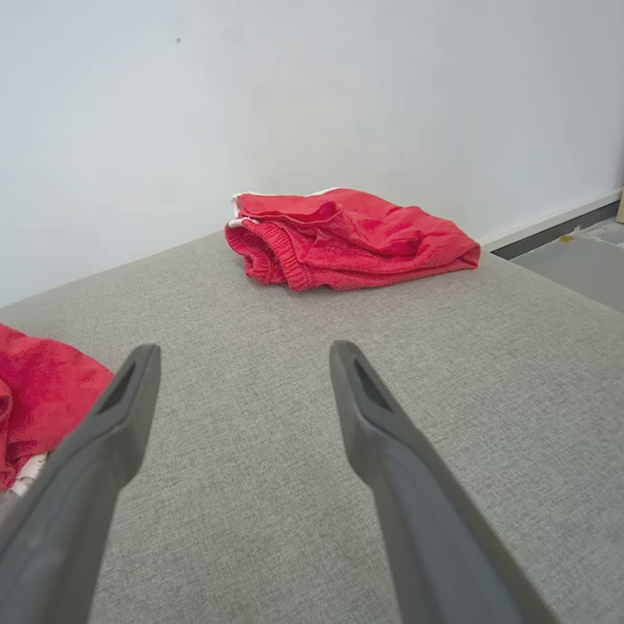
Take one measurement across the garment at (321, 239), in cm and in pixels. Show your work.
True size ≈ 18.8 cm
Endpoints: (229, 245), (463, 232)
Apparent size = √((463 - 229)² + (245 - 232)²) = 234 px
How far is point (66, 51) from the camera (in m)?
0.51
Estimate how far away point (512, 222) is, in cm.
84.9
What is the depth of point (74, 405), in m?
0.23
